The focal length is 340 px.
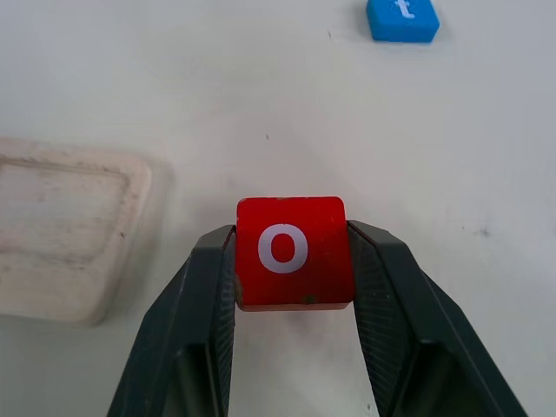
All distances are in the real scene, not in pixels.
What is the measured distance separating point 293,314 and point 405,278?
5.1cm

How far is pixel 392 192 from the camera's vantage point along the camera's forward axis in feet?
0.43

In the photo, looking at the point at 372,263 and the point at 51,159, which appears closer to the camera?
the point at 372,263

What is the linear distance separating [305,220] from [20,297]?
0.300ft

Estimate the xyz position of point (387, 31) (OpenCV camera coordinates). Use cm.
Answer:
(5.6, -8.7, 16.7)

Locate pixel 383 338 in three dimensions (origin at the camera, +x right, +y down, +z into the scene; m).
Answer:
(0.023, 0.027, 0.069)

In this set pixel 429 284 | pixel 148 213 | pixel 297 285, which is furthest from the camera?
pixel 148 213

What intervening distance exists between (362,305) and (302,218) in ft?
0.09

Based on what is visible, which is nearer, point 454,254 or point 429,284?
point 429,284

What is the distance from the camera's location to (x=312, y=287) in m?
0.09

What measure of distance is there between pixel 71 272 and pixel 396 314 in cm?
9.9

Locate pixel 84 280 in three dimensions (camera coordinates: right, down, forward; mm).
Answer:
(-60, 23, 108)

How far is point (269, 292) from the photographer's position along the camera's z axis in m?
0.09

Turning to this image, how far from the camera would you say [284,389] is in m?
0.10

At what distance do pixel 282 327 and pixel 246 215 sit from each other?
0.04 metres

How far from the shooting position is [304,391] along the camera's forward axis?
3.81 inches

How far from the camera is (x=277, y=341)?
105mm

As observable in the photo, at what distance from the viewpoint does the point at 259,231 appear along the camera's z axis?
9.8cm

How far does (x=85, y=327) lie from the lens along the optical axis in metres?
0.10

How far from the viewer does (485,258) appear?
122mm

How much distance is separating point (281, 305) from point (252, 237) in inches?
0.80

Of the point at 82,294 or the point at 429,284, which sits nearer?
the point at 429,284

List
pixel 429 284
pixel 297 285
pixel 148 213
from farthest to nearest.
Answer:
pixel 148 213 > pixel 297 285 > pixel 429 284
